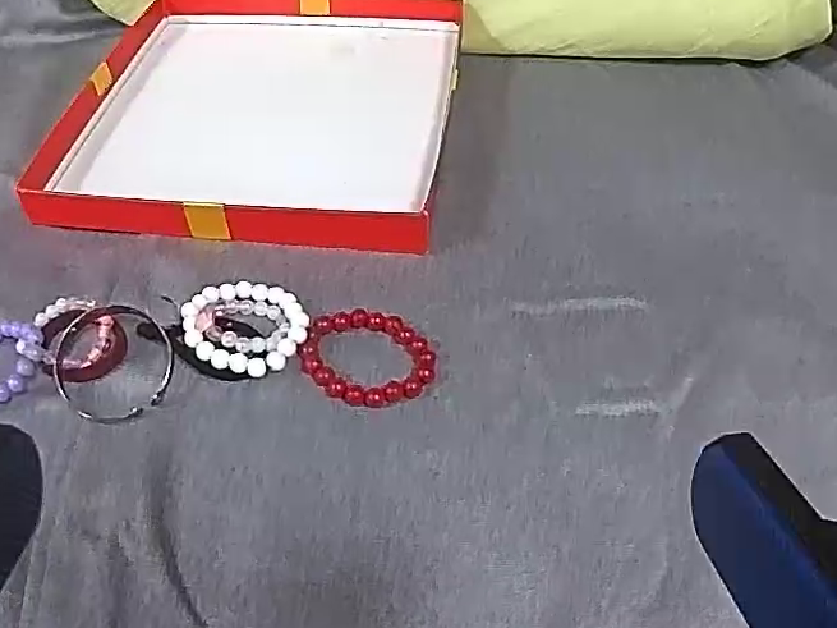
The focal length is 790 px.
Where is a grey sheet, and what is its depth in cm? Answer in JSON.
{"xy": [286, 624], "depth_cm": 28.6}
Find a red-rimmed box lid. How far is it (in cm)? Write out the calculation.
Position in the image: (237, 117)
Opposite edges: (71, 101), (443, 126)
Apparent size = √((443 - 71)² + (126 - 101)²) = 373 px
Real size ≈ 27.5 cm
Distance = focal length · real size / apparent size = 790 · 27.5 / 373 = 58.2 cm
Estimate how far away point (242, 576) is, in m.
0.301
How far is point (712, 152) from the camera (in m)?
0.525
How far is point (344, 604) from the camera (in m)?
0.292
